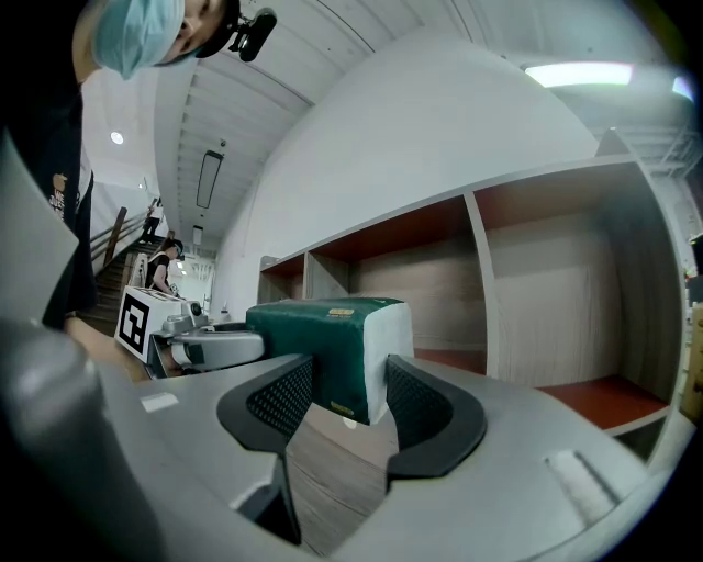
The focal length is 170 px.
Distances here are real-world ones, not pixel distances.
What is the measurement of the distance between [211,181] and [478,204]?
2422 mm

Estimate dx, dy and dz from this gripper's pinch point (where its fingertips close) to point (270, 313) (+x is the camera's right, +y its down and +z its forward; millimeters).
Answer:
(-53, -25, 7)

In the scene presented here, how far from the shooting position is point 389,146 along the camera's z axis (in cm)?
40.6

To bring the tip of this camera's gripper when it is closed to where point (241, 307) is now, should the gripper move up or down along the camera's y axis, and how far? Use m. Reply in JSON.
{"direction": "down", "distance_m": 0.195}

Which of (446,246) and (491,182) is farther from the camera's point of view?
(446,246)

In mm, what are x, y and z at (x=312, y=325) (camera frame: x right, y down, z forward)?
(-25, 30, 98)

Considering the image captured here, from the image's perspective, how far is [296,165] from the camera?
85.5 centimetres

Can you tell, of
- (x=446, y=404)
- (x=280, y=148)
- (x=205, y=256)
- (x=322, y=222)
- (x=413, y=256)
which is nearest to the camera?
(x=446, y=404)

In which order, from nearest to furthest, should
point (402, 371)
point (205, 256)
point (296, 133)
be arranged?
point (402, 371)
point (296, 133)
point (205, 256)

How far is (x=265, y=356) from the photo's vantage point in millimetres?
129

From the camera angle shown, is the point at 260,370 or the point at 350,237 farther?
the point at 350,237

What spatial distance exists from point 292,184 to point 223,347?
3.021 feet

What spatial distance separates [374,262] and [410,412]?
0.344 m

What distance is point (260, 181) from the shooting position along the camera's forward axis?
1.466 metres

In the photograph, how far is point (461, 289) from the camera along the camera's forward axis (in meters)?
0.259

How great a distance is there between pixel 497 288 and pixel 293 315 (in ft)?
0.974

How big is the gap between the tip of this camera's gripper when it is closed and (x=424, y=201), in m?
0.198

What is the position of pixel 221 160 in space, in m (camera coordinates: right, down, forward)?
(-1.355, -1.195, 1.236)

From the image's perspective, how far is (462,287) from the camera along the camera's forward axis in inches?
10.16

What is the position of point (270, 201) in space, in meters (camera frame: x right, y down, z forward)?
(-0.565, -0.518, 1.024)

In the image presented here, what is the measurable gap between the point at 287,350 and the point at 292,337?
0.013m

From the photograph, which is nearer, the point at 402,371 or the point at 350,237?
the point at 402,371

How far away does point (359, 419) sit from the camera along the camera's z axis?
0.082 meters

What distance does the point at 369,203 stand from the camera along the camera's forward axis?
422mm

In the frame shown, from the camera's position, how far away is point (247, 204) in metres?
1.667

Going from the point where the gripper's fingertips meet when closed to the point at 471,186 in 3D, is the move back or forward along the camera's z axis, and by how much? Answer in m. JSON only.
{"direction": "forward", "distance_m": 0.046}

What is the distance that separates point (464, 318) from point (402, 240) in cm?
17.8
